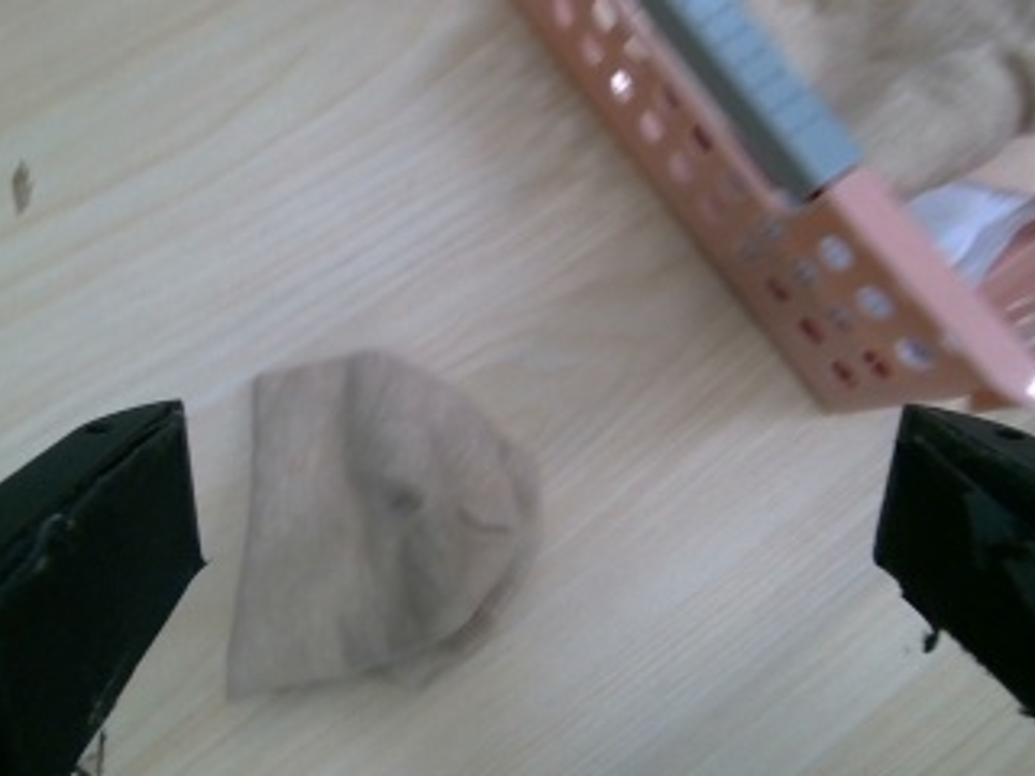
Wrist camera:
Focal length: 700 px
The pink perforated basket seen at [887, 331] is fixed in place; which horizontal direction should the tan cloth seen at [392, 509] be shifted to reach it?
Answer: right
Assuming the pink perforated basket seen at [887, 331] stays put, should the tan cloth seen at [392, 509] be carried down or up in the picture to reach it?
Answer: up
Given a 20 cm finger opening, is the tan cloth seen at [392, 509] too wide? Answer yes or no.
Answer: no
